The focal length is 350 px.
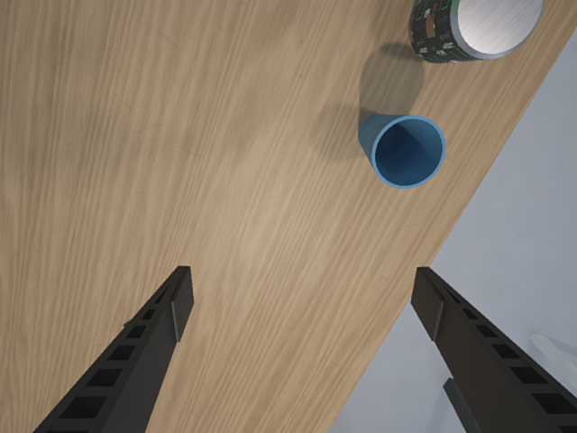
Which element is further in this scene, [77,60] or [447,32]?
[77,60]

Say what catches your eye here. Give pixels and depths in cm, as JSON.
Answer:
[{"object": "cup", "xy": [402, 148], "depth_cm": 38.9}, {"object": "can", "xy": [471, 28], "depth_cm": 28.0}]

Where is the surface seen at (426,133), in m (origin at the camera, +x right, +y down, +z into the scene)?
(0.131, -0.078, 0.331)

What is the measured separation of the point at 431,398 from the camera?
69.51 inches

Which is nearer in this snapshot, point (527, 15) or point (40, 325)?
point (527, 15)

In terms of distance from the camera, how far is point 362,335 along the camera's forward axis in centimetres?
53.0

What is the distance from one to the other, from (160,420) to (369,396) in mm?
1433

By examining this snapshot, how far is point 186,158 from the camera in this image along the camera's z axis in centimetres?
42.8

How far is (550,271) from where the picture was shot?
1.50 meters

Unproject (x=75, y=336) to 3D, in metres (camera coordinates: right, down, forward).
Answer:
(-0.321, 0.181, 0.526)

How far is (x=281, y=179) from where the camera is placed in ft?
1.44

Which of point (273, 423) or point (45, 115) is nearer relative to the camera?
point (45, 115)

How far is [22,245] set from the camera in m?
0.47

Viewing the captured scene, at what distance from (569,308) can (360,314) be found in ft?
5.20

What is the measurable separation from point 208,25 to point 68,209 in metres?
0.29

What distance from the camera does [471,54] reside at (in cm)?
29.0

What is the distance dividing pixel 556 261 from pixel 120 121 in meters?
1.74

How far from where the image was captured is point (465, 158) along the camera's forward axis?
43.1 centimetres
